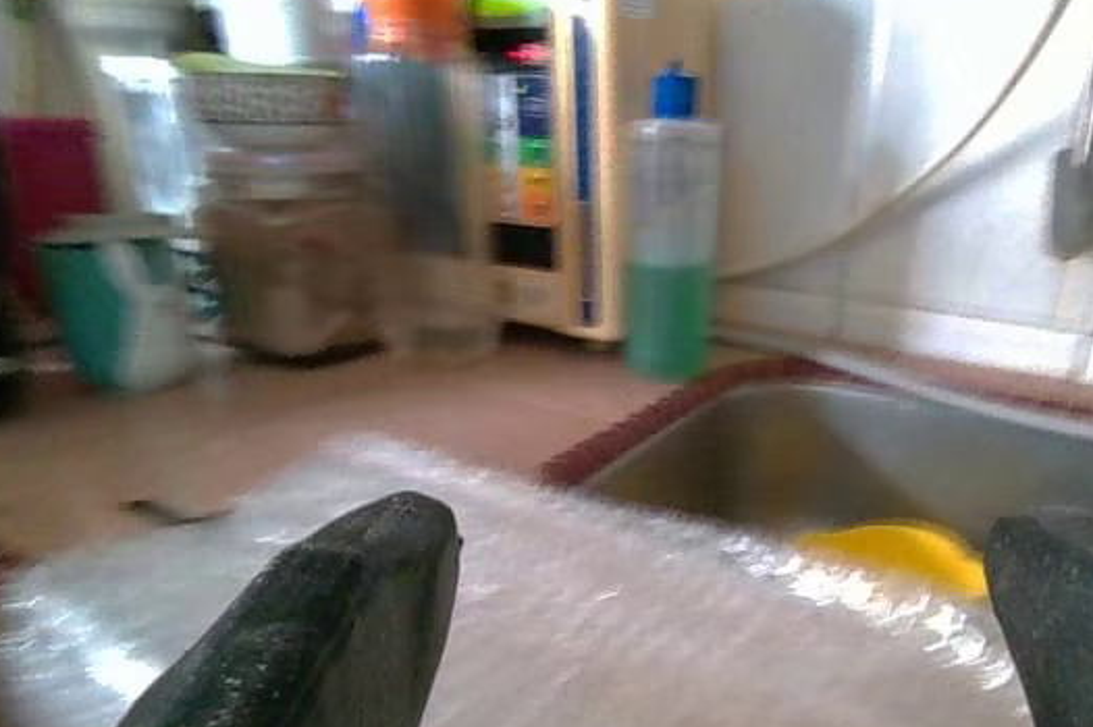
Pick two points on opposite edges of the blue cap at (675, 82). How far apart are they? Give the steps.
Real size: about 3.4 cm
Endpoints: (675, 63), (675, 117)
Size in pixels = 117 - 63 = 54 px
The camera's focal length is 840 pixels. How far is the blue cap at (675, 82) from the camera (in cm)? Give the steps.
Depth = focal length * real size / size in pixels = 840 * 3.4 / 54 = 52.9 cm
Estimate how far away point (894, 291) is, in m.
0.670
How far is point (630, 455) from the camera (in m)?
0.512
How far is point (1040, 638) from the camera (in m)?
0.089
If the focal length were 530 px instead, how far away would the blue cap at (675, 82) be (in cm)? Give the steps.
Depth = focal length * real size / size in pixels = 530 * 3.4 / 54 = 33.4 cm
